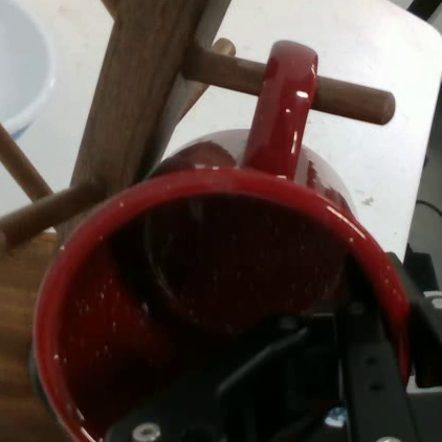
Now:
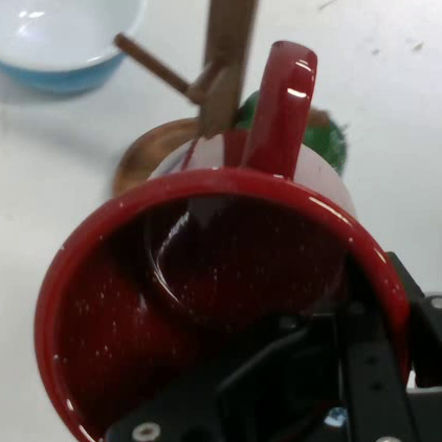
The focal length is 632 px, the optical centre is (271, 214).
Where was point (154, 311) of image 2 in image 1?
moved
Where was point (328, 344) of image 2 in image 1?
moved
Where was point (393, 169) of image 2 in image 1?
hidden
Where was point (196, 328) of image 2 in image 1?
moved
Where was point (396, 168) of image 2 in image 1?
hidden
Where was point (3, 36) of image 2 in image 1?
out of view
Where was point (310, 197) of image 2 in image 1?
moved
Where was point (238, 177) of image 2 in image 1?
moved
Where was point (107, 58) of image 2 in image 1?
out of view
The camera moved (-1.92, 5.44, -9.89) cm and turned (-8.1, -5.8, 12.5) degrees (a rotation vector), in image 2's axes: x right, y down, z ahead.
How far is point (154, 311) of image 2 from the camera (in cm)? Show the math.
In image 1: it moved, so can't triangulate
Depth by eye ≈ 21.6 cm
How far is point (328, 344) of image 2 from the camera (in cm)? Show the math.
In image 1: it moved, so can't triangulate
Depth by eye ≈ 14.6 cm
